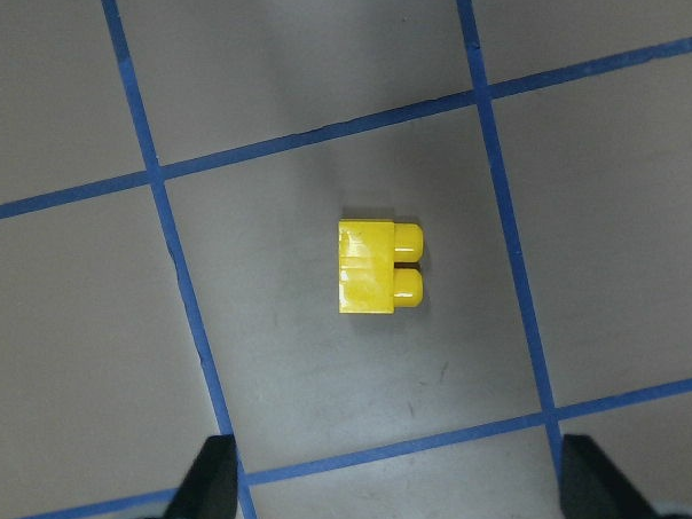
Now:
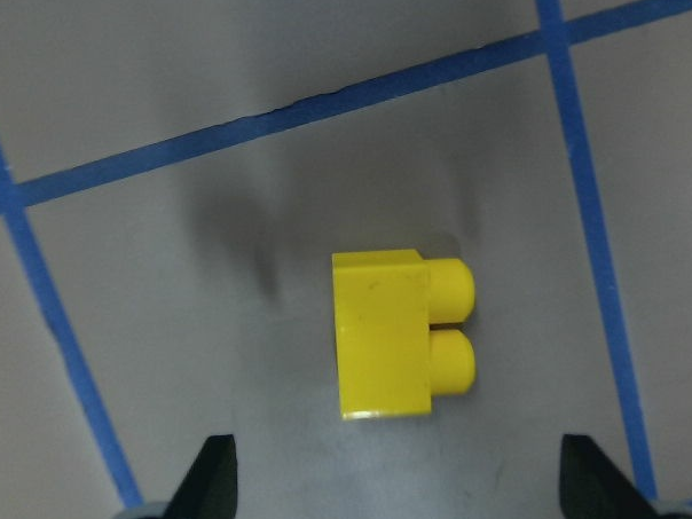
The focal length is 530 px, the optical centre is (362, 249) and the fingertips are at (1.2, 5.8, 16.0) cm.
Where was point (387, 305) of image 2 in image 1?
[369, 244]
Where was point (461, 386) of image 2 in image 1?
[414, 301]
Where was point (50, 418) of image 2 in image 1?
[164, 311]
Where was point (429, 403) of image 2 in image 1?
[392, 308]
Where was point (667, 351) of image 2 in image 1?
[556, 295]
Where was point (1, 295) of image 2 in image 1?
[144, 232]
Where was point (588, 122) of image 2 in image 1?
[503, 147]
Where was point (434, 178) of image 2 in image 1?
[405, 176]
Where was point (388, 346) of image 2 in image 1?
[369, 269]
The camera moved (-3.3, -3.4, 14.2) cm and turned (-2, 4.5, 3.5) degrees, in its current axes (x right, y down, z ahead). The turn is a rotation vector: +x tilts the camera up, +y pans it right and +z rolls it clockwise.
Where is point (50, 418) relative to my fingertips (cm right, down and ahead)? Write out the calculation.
Same point in image 1: (164, 311)
Lens distortion: small
Without the rotation = (164, 311) rotated by (2, -4.5, -3.5) degrees = (120, 308)
Disparity in y = 308 - 418 = -110 px
Pixels from centre = 308 - 249 = 59 px
Depth = (focal length × move down - pixels from centre × move ahead) / disparity = (530 × (-3.4) - 59 × 14.2) / (-110) = (-1802 - 837.8) / (-110) = -2639.8 / (-110) = 24.0 cm
Right of the camera = (x - centre x) × depth / focal length = (50 - 362) × 24.0 / 530 = -14.1 cm
Down from the camera = (y - centre y) × depth / focal length = (418 - 249) × 24.0 / 530 = 7.7 cm
Offset = (right, down, depth) - fingertips = (-14.1, 7.7, 24.0) - (1.2, 5.8, 16.0) = (-15.3, 1.9, 8.0) cm
Would the fingertips close on that exact spot? no
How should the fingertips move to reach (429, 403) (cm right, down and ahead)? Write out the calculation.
Same point in image 1: (392, 308)
Lens distortion: small
Without the rotation = (392, 308) rotated by (2, -4.5, -3.5) degrees = (353, 289)
Disparity in y = 289 - 403 = -114 px
Pixels from centre = 289 - 249 = 40 px
Depth = (focal length × move down - pixels from centre × move ahead) / disparity = (530 × (-3.4) - 40 × 14.2) / (-114) = (-1802 - 568) / (-114) = -2370 / (-114) = 20.8 cm
Right of the camera = (x - centre x) × depth / focal length = (429 - 362) × 20.8 / 530 = 2.6 cm
Down from the camera = (y - centre y) × depth / focal length = (403 - 249) × 20.8 / 530 = 6.0 cm
Offset = (right, down, depth) - fingertips = (2.6, 6.0, 20.8) - (1.2, 5.8, 16.0) = (1.4, 0.2, 4.8) cm
Would the fingertips close on that exact spot? no
